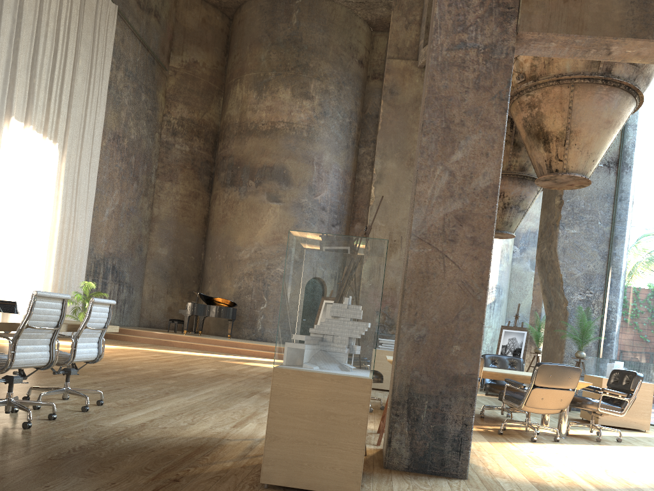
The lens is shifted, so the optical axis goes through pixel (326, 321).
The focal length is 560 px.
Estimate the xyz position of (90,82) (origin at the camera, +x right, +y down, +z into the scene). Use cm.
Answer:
(-577, -582, 1370)

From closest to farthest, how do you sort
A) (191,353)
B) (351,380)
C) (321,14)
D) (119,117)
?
(351,380)
(191,353)
(119,117)
(321,14)

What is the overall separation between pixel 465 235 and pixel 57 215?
37.9ft

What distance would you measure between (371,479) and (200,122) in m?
18.0

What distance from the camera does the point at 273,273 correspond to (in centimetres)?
1792

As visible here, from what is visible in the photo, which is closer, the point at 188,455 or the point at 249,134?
the point at 188,455

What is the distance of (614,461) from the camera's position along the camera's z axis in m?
5.58

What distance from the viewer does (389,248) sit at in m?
11.1

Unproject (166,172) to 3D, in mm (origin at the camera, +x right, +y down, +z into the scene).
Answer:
(-5346, -4938, 18679)

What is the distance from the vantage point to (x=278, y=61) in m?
18.0

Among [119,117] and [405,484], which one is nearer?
[405,484]

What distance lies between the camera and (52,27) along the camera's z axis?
39.6ft

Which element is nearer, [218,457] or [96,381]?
[218,457]

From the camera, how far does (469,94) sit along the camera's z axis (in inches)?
164

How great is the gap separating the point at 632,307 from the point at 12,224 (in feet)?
90.0

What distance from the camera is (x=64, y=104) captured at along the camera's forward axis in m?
12.9

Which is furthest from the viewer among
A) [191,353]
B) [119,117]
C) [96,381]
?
[119,117]

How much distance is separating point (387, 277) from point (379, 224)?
1071 mm

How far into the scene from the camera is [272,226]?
706 inches

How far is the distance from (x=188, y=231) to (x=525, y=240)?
11.6m

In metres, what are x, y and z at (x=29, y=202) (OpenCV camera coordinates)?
(-6.36, -2.53, 11.98)

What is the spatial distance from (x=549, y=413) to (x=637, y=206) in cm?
1140

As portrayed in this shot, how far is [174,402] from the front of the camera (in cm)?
610
